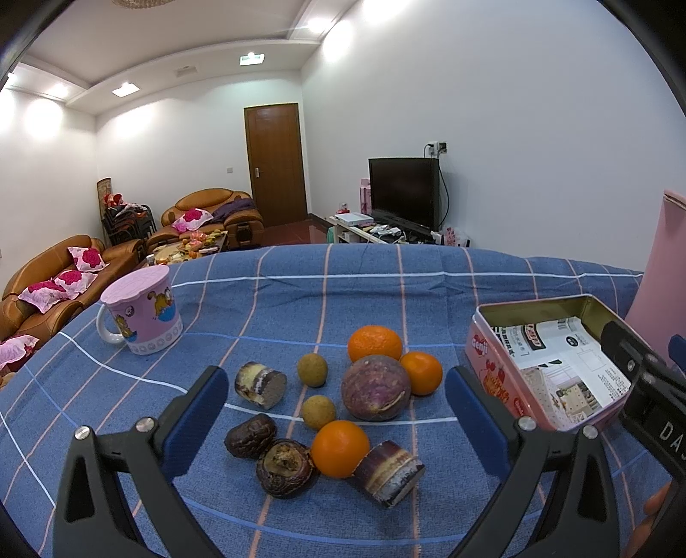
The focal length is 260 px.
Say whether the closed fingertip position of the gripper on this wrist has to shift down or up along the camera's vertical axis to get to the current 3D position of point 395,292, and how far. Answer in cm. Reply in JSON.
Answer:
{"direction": "up", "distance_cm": 3.6}

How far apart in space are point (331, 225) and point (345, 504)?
3.68 meters

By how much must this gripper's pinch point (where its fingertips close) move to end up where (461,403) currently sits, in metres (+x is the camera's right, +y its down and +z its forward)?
(0.048, 0.007, -0.044)

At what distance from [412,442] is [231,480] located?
0.13 m

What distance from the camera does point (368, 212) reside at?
224.3 centimetres

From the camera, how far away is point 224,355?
0.821 ft

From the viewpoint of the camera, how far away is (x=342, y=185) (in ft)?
9.62

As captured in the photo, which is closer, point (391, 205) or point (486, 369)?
point (486, 369)

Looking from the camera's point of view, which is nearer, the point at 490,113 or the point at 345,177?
the point at 490,113

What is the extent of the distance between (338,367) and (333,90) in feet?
10.94

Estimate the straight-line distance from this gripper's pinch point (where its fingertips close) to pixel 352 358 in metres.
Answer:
0.09

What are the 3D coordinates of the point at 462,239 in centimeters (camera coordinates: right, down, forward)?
(71.7, -30.5, 134.2)

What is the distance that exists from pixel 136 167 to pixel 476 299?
464.7cm

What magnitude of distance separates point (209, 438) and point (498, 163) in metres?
1.49

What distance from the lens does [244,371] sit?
0.630 ft

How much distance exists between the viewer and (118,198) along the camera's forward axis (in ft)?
8.95

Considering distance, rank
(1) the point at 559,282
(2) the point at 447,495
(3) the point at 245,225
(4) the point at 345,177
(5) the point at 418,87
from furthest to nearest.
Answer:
1. (3) the point at 245,225
2. (4) the point at 345,177
3. (5) the point at 418,87
4. (1) the point at 559,282
5. (2) the point at 447,495

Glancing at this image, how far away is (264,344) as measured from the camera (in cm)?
26.8

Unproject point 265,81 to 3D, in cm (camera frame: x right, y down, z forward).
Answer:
(-114.7, -346.6, 314.1)

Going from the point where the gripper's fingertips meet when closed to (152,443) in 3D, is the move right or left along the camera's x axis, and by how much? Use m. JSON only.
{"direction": "left", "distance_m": 0.053}

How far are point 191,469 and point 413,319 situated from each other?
256 mm

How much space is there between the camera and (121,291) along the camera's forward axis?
231mm

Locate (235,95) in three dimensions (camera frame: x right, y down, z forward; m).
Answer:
(-1.589, -3.153, 3.080)

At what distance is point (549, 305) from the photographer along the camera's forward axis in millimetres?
226

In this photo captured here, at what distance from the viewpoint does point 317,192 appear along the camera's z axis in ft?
12.51

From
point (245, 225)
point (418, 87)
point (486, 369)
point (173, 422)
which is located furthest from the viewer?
point (245, 225)

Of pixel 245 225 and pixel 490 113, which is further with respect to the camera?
pixel 245 225
